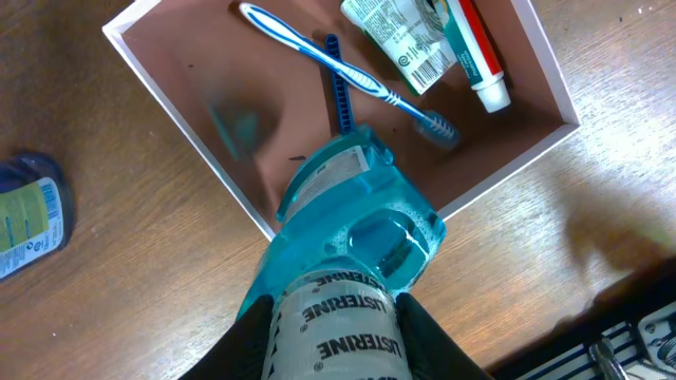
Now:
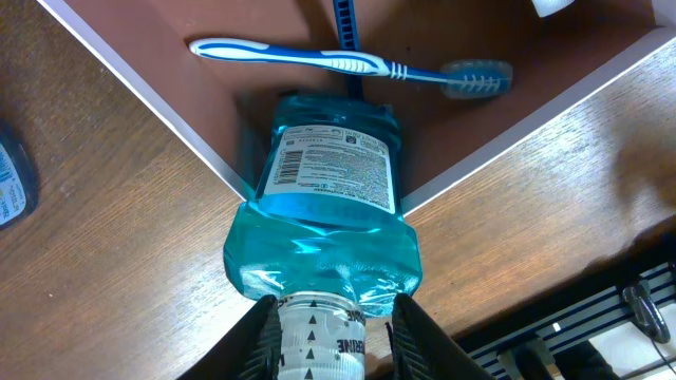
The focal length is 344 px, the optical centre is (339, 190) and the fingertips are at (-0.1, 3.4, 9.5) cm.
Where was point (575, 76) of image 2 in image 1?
[518, 151]
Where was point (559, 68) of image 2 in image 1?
[505, 148]
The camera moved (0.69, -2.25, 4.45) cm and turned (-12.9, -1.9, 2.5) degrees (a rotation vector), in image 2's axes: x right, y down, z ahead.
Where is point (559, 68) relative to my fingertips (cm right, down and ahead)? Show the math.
Same point in image 1: (505, 148)
Lens distortion: small
With the camera's turn undone = (505, 148) rotated by (12.9, 1.9, -2.5) degrees = (526, 56)
Disparity in x = 526 - 559 = -33 px
Pixels from centre = 526 - 339 = 187 px
Depth = (focal length * move right - pixels from centre * move ahead) / disparity = (344 * 0.69 - 187 * 4.45) / (-33) = (237.36 - 832.15) / (-33) = -594.79 / (-33) = 18.0 cm
Right of the camera ~ 11.7 cm
Down from the camera ~ -6.5 cm
From the fingertips = (right, down, depth) - fingertips = (11.7, -6.5, 18.0) - (-0.1, 3.4, 9.5) = (11.8, -9.9, 8.5) cm
Between the fingers? no
